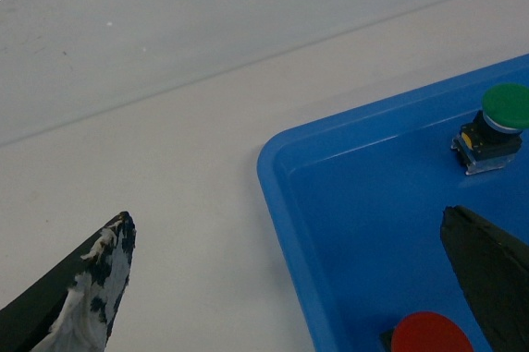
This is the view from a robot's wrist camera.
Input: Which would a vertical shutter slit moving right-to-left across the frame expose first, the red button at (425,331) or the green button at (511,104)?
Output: the green button
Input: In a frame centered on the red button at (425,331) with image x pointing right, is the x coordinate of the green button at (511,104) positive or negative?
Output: positive
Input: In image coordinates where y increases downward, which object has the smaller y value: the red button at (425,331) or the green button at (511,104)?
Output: the green button
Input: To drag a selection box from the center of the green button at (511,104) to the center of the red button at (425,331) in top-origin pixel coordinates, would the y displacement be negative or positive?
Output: positive
